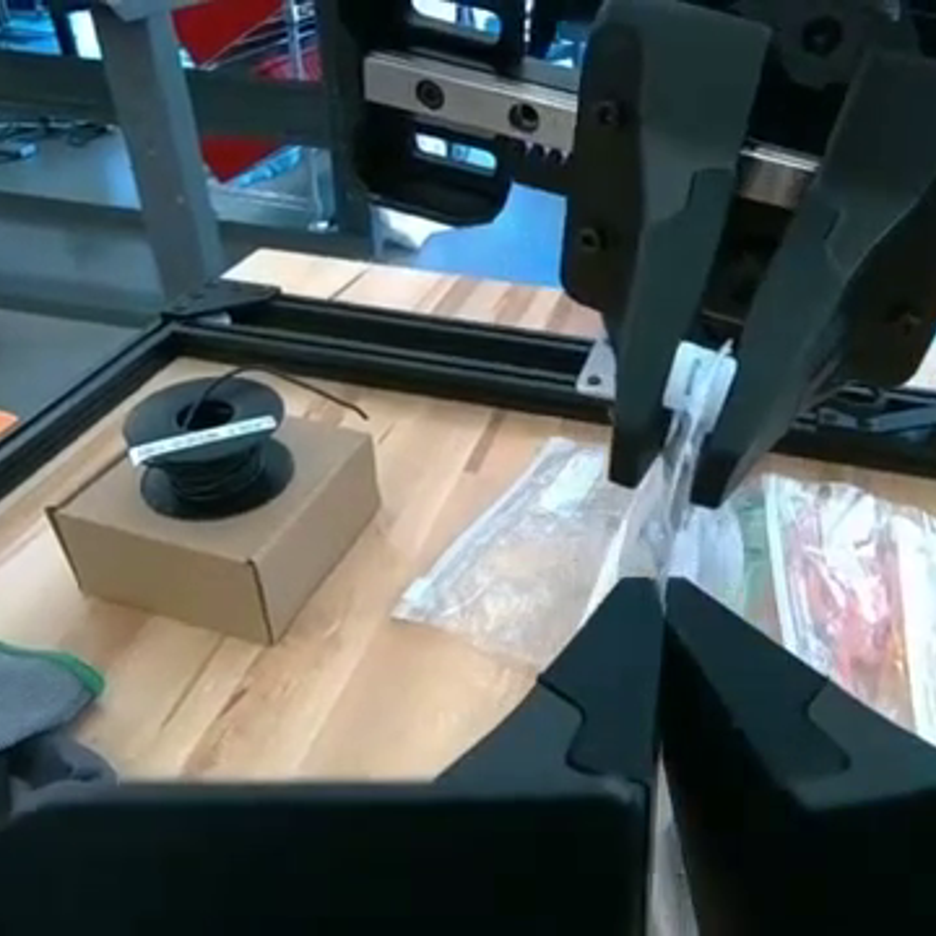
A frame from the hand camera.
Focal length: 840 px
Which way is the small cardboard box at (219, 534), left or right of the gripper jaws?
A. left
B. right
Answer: A
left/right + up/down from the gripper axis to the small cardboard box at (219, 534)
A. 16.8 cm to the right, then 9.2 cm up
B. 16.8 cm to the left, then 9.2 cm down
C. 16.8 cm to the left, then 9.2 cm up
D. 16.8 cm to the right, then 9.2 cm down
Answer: B
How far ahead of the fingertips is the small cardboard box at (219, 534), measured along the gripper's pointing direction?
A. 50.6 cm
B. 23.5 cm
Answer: B
